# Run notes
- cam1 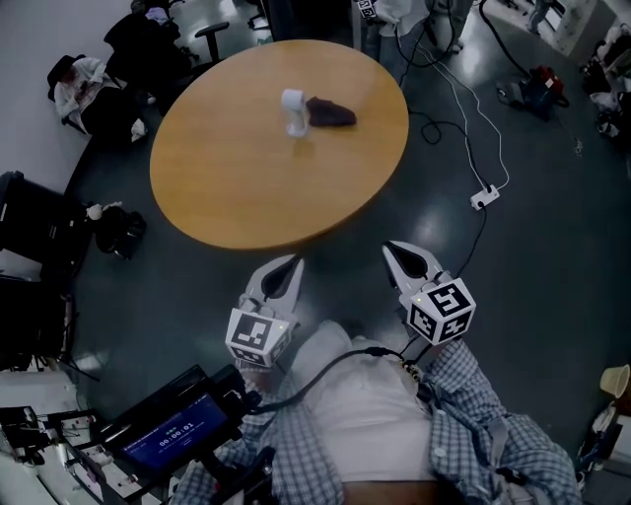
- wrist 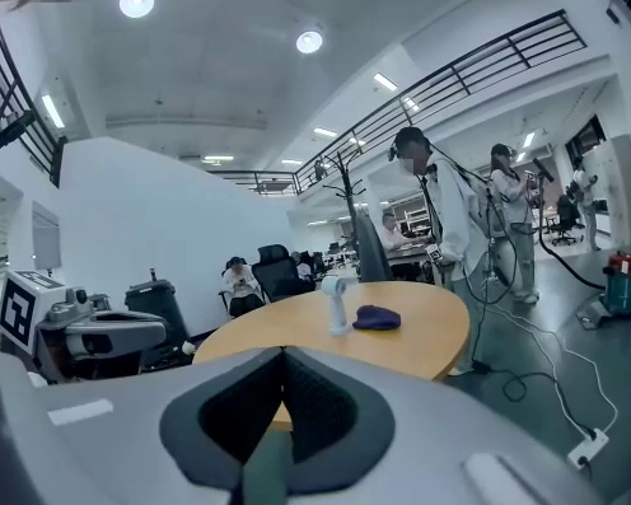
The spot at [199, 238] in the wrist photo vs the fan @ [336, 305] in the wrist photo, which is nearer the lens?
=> That's the fan @ [336, 305] in the wrist photo.
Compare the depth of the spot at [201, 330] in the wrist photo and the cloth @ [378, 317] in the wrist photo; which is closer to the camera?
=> The cloth @ [378, 317] in the wrist photo is the nearer one.
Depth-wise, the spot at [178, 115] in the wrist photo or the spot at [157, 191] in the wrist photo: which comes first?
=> The spot at [157, 191] in the wrist photo is in front.
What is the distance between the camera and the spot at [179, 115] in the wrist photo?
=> Roughly 3.70 meters from the viewpoint.
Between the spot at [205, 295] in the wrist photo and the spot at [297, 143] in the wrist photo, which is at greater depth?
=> I think the spot at [297, 143] in the wrist photo.
